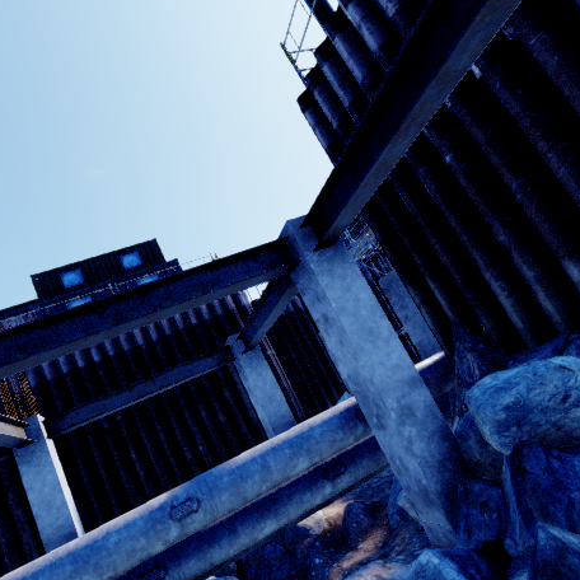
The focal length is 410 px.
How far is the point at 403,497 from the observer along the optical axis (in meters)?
5.30

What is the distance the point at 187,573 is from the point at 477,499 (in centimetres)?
419

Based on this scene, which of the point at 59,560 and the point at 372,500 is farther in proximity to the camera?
the point at 372,500

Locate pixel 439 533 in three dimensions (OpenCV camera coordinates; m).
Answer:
(1.70, 2.80, 4.59)

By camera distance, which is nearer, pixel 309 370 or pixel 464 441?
pixel 464 441

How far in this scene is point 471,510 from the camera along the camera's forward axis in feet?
13.6

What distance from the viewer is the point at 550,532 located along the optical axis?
2388mm

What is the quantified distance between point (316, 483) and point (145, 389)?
4.49m

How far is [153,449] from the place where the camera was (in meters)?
12.3

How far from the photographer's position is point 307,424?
651 centimetres

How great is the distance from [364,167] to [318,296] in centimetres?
170

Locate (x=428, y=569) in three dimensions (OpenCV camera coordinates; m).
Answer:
(1.19, 2.43, 3.44)

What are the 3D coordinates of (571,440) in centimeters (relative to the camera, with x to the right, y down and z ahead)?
(233, 127, 350)

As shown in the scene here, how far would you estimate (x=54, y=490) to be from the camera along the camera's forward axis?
734cm

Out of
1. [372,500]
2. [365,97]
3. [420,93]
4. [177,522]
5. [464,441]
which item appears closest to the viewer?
[420,93]

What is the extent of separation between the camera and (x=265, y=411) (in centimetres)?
920

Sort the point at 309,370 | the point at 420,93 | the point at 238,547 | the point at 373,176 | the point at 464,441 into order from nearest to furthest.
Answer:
the point at 420,93
the point at 373,176
the point at 464,441
the point at 238,547
the point at 309,370

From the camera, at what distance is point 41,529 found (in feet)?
23.0

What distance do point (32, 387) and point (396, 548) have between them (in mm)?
11538

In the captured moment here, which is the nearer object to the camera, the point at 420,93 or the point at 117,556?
the point at 420,93

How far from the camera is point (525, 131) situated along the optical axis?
198 inches

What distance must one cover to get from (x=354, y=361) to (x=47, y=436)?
22.2 feet

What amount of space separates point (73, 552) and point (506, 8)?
691 cm
